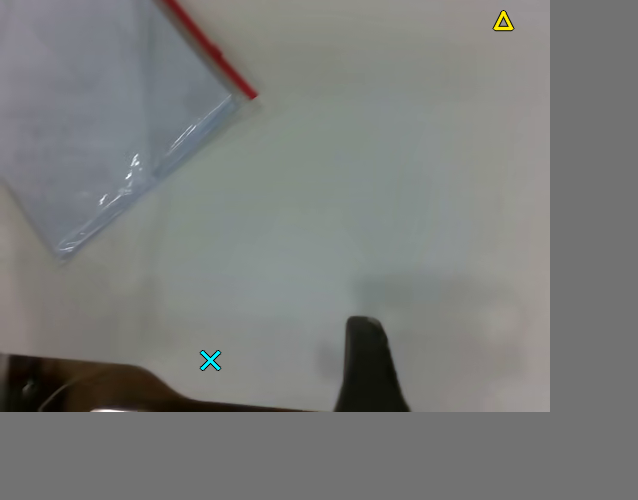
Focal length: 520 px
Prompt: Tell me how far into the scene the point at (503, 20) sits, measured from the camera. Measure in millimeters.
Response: 475

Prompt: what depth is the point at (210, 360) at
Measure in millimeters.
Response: 453

